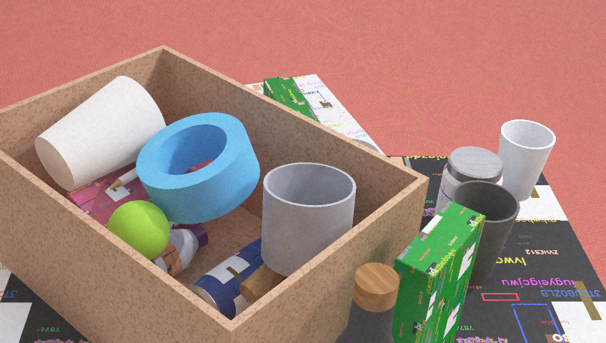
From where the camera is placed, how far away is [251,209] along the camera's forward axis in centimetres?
88.6

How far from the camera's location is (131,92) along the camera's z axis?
0.754 metres

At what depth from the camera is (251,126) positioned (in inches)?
32.19

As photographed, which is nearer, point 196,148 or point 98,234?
point 98,234

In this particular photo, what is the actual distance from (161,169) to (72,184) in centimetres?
8.9

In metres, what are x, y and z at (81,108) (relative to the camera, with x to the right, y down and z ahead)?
(-0.226, -0.064, 0.743)

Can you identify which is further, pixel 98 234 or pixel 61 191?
pixel 61 191

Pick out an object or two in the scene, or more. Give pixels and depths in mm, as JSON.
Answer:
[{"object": "cup", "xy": [522, 158], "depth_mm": 894}, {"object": "mug", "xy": [303, 223], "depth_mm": 658}]

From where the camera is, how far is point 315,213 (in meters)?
0.653

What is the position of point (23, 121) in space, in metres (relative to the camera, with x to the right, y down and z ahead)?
(-0.292, -0.052, 0.760)

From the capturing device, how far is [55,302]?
29.11 inches

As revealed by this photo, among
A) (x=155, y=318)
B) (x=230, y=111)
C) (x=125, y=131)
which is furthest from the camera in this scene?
(x=230, y=111)

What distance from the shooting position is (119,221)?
68.4 cm

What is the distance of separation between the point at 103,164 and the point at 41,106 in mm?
102

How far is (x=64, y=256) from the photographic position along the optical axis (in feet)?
2.196

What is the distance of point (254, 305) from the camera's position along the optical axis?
0.541 m

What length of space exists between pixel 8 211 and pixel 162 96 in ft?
0.834

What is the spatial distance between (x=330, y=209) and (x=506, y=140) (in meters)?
0.339
